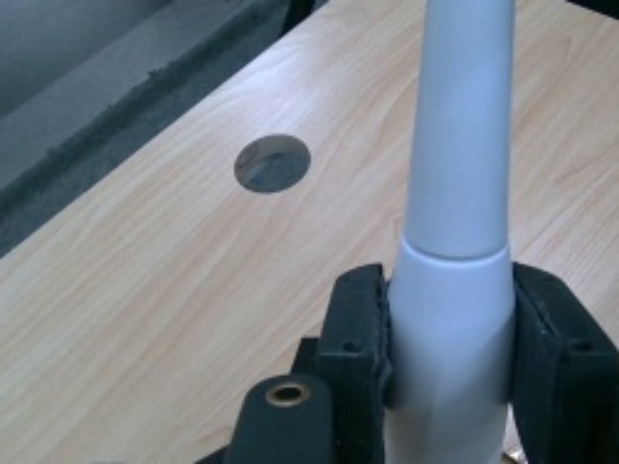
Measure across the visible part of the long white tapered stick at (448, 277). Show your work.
Real size ≈ 1.9 cm
Edges: (393, 276), (511, 280)
Size in the image = √((511 − 393)² + (280 − 276)²) = 118 px
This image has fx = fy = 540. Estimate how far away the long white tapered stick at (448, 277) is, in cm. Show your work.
Depth = focal length × real size / size in the image = 540 × 1.9 / 118 = 8.7 cm
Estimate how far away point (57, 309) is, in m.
0.301
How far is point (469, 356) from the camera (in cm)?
8.8
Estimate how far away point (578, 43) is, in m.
0.380
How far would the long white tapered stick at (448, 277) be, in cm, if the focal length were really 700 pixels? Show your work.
Depth = focal length × real size / size in the image = 700 × 1.9 / 118 = 11.3 cm
